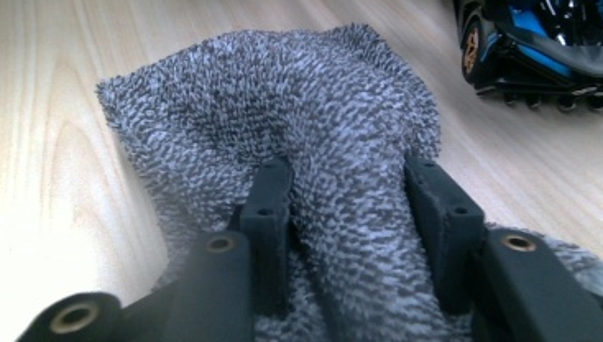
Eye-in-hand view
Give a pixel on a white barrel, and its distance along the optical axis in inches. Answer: I don't see the white barrel anywhere in the frame.
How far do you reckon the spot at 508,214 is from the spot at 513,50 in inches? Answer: Best guess: 2.3 inches.
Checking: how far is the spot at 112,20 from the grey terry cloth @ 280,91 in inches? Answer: My estimate is 5.8 inches.
